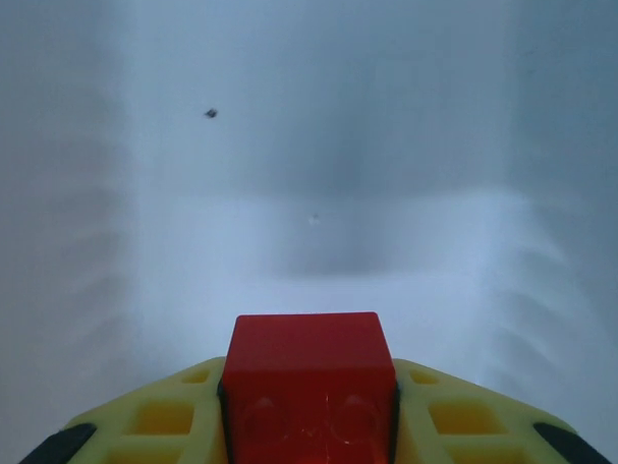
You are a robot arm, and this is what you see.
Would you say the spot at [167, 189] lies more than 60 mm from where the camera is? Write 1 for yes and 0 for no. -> 1
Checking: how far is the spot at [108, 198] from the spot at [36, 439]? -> 73 mm.
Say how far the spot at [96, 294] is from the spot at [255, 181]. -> 64 mm.
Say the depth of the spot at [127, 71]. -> 128 mm.
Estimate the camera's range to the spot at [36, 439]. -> 105 mm.
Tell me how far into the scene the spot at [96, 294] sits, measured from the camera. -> 129 mm.
